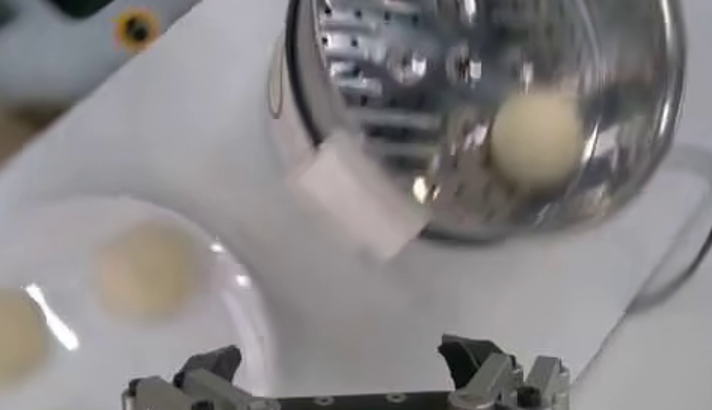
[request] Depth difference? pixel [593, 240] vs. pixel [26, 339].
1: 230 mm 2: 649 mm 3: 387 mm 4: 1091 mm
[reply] 1: 230 mm
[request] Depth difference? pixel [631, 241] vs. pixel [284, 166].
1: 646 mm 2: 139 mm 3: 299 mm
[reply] 2: 139 mm
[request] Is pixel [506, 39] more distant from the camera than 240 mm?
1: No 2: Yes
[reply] 2: Yes
